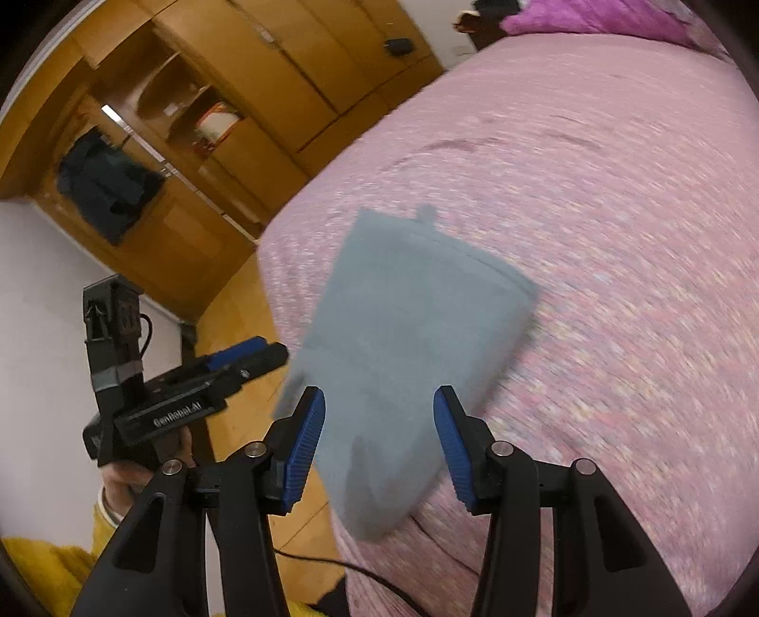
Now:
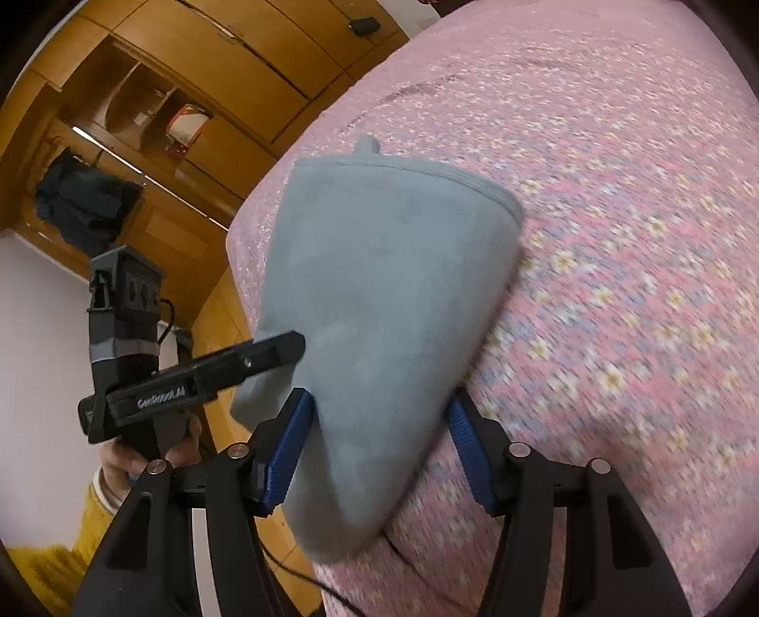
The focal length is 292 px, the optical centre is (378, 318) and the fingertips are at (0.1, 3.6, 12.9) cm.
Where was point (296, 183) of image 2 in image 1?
[360, 233]
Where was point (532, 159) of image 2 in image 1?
[551, 242]
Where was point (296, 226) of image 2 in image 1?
[354, 271]
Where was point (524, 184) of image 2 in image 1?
[541, 264]
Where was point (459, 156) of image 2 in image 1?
[493, 228]
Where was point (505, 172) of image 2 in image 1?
[528, 251]
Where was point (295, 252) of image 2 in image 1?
[349, 291]
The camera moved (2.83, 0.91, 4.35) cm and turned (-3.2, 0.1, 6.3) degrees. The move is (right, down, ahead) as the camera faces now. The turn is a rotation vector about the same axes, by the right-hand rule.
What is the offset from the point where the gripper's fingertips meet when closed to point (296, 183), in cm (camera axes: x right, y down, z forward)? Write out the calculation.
In image 1: (360, 233)
Lens distortion: too large to triangulate
Depth ≈ 15.8 cm
Right of the camera ≈ -5.0 cm
Down from the camera ≈ -8.1 cm
Offset = (right, down, depth) - fingertips = (-5.0, -8.1, 15.8) - (0.1, 3.6, 12.9) = (-5.1, -11.7, 2.9) cm
Would the fingertips close on that exact spot? no
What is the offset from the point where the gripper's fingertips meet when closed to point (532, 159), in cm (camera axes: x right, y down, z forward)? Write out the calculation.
In image 1: (551, 242)
Lens distortion: too large to triangulate
Depth ≈ 11.4 cm
Right of the camera ≈ 7.6 cm
Down from the camera ≈ -7.9 cm
Offset = (right, down, depth) - fingertips = (7.6, -7.9, 11.4) - (0.1, 3.6, 12.9) = (7.5, -11.5, -1.5) cm
Would the fingertips close on that exact spot? no
